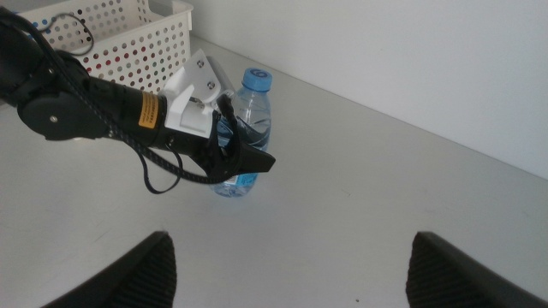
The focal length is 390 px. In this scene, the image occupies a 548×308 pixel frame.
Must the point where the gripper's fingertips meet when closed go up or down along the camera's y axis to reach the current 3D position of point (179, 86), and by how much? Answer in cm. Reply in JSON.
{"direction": "up", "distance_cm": 9.4}

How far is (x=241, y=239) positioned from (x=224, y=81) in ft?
0.629

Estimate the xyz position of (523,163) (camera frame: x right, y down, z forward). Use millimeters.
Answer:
(369, 15, 575)

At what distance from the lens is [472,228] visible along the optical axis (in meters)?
0.486

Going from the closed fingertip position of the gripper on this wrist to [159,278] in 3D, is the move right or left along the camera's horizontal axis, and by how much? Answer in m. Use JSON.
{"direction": "left", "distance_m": 0.037}

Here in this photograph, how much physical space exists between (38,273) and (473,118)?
609 millimetres

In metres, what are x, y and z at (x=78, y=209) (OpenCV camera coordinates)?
(-0.244, 0.070, 0.486)

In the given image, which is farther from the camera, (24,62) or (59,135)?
(59,135)

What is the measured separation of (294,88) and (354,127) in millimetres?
157

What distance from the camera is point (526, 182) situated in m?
0.553

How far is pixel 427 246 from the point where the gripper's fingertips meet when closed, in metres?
0.038

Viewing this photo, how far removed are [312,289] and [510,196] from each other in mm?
316

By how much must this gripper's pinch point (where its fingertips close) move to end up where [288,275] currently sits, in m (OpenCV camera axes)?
(0.010, 0.103, 0.311)

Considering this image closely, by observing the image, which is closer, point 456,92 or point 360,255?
point 360,255

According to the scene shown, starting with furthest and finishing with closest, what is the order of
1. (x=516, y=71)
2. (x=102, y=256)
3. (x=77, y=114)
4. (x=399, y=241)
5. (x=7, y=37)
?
(x=516, y=71) > (x=399, y=241) > (x=102, y=256) > (x=77, y=114) > (x=7, y=37)

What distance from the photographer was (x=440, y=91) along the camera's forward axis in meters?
0.606

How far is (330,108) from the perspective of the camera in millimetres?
699

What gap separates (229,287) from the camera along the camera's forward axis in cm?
41.4

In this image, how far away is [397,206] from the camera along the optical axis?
0.514 metres

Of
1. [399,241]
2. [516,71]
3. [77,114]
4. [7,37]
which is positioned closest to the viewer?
[7,37]

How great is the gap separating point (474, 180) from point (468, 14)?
0.753 ft

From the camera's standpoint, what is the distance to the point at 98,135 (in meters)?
0.355

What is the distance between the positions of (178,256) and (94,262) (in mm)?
89

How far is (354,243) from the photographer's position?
1.531ft

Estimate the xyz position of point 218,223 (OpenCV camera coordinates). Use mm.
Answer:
(-68, 87, 480)

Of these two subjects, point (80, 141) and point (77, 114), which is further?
point (80, 141)

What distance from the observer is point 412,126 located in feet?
2.157
